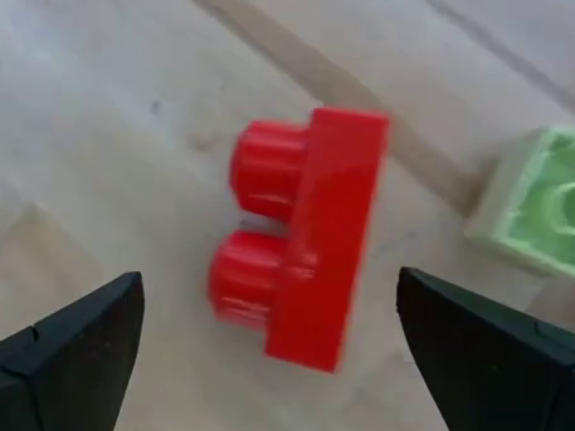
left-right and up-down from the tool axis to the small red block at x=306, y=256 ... right 5mm, then up 13mm
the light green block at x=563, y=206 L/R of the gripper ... right
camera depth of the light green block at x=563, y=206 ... 101mm
